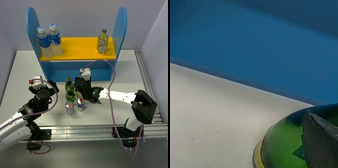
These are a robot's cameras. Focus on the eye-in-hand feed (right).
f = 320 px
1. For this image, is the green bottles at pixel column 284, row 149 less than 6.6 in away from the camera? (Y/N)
N
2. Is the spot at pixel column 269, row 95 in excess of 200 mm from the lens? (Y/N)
Y
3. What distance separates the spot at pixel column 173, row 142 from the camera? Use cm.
33.3 cm
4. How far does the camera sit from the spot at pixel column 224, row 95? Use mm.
379 mm
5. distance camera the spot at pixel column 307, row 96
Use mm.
413 mm
